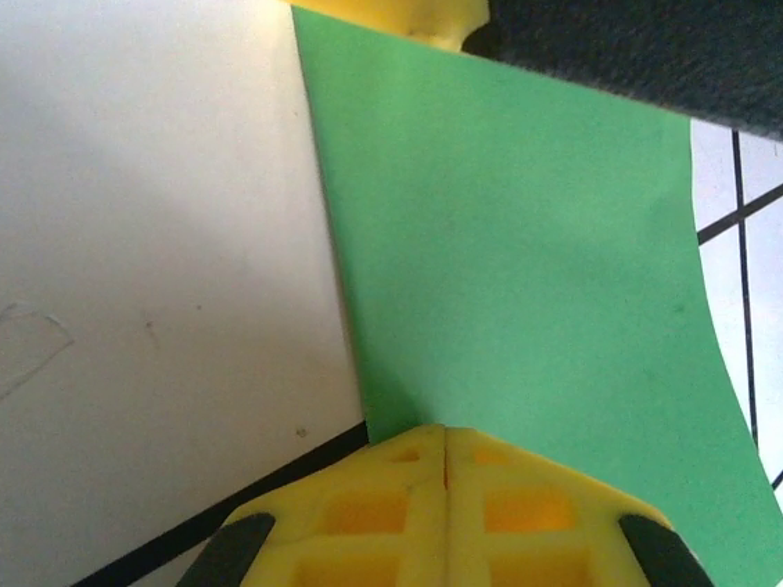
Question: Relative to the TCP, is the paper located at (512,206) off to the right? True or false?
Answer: True.

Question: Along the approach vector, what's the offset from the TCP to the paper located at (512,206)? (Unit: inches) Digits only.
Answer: 1.0

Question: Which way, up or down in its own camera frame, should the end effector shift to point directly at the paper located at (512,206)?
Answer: up

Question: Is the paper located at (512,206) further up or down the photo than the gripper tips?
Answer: Up.

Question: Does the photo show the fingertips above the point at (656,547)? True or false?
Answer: True.

